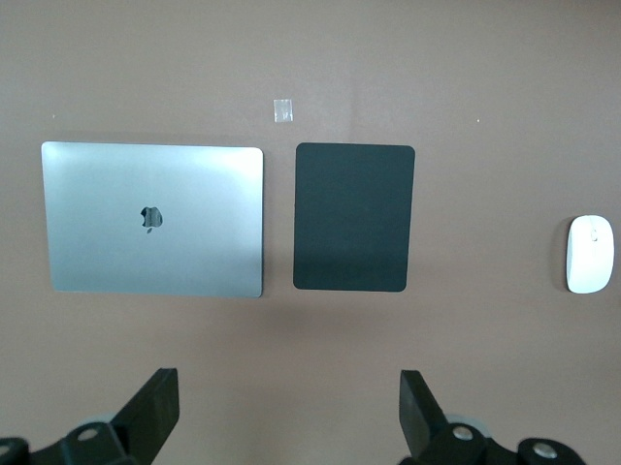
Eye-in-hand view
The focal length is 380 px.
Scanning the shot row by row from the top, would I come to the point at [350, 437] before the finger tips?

No.

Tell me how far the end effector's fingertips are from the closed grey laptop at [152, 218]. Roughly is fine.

Distance is 17 in.

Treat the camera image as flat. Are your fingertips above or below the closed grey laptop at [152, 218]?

In the camera image, the fingertips are below the closed grey laptop at [152, 218].

